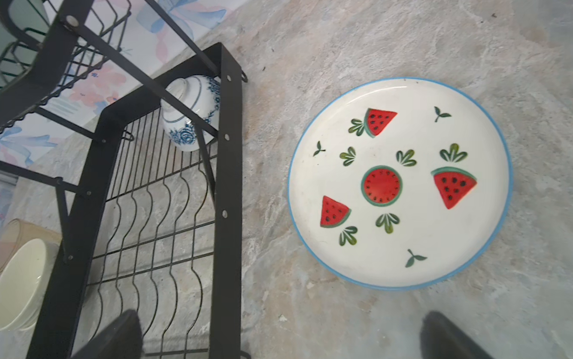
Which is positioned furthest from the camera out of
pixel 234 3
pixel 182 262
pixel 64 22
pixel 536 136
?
pixel 234 3

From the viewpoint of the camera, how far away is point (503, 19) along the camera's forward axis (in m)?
0.301

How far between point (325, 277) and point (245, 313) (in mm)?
99

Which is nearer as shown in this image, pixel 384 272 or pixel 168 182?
pixel 384 272

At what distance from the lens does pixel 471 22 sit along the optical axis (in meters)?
0.316

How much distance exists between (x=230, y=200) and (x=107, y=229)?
11.88 inches

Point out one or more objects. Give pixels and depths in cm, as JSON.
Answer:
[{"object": "rack stand stacked cream bowls", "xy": [19, 283], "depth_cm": 41.1}, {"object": "blue-and-white bowl", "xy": [207, 100], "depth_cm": 39.2}, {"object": "dish rack", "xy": [225, 216], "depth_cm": 31.6}, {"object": "watermelon plate", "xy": [399, 182], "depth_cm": 28.6}]

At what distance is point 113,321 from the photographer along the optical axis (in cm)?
8.8

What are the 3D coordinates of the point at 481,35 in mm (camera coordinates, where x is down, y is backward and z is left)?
(-145, -306, -209)

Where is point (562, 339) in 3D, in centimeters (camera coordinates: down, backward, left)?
(10.1, -20.8, -18.9)

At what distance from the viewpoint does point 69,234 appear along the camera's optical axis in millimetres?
423

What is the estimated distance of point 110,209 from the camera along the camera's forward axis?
516 mm

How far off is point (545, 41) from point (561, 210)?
0.157m

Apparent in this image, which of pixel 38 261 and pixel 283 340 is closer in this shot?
pixel 283 340

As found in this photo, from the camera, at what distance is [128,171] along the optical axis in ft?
1.751

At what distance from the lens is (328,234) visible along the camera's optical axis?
0.987ft

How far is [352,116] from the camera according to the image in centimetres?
33.4

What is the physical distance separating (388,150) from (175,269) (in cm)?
30.6
